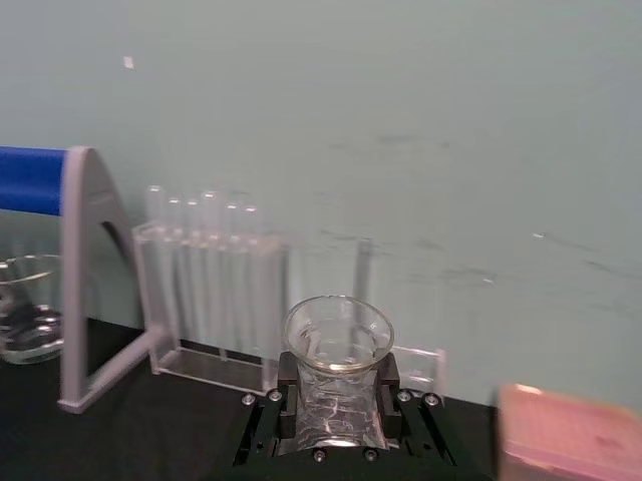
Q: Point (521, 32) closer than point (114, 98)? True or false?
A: true
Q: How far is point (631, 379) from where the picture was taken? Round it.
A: 38 cm
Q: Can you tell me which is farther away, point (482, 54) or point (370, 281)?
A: point (370, 281)
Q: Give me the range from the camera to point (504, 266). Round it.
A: 38 cm
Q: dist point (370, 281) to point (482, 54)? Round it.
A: 24 cm
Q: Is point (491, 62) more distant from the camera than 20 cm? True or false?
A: true
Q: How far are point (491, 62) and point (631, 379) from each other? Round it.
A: 33 cm
